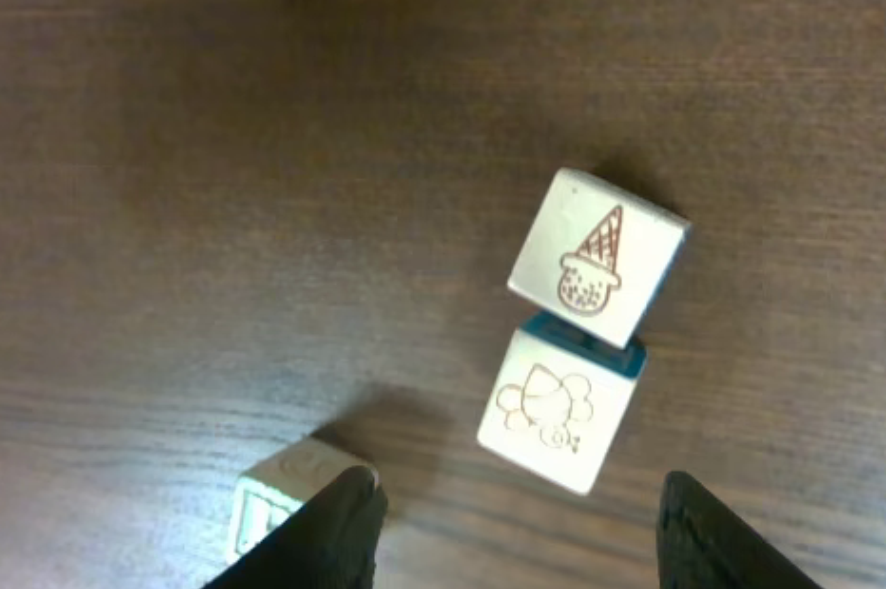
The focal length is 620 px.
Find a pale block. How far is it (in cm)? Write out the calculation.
Location: (601, 247)
Edges: (533, 225), (659, 288)
Size in pixels = √((659 − 533)² + (288 − 225)²) = 141 px
Real size ≈ 3.1 cm
Depth = focal length × real size / size in pixels = 620 × 3.1 / 141 = 13.6 cm
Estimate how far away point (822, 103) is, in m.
0.145
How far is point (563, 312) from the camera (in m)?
0.139
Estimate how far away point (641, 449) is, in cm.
16.8
